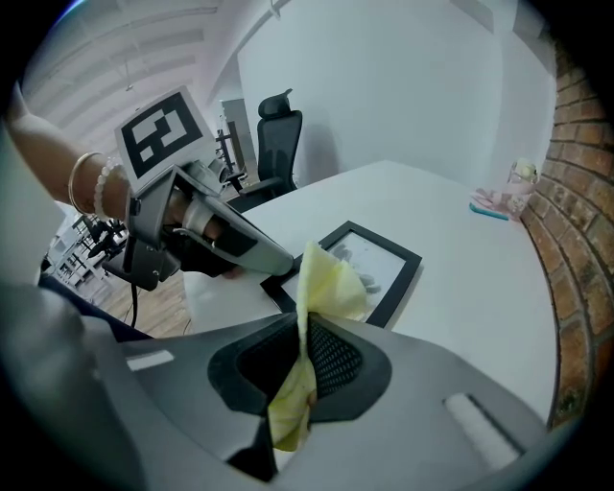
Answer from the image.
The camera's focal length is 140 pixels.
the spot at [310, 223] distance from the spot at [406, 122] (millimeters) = 735
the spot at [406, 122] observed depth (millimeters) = 473
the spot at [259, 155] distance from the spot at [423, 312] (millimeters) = 1290
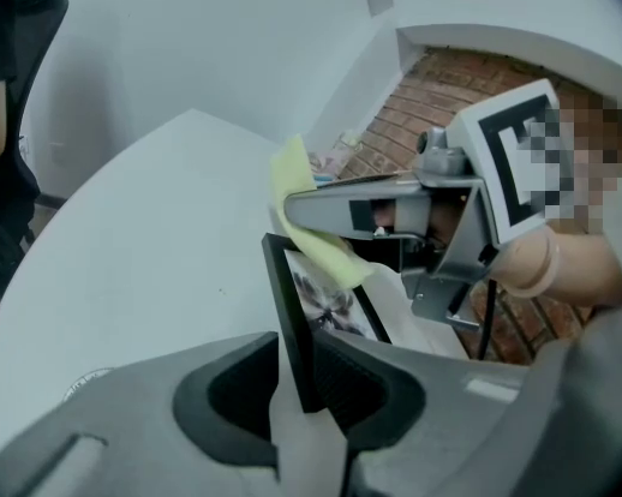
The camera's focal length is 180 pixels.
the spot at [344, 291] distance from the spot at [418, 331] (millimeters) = 159
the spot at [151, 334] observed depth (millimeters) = 73
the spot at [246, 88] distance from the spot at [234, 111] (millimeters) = 93
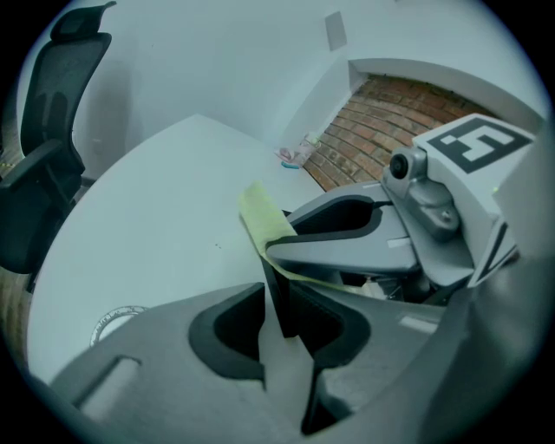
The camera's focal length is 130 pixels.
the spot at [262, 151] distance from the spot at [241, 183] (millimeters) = 319
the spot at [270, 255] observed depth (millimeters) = 105
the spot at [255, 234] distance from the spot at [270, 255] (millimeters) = 25
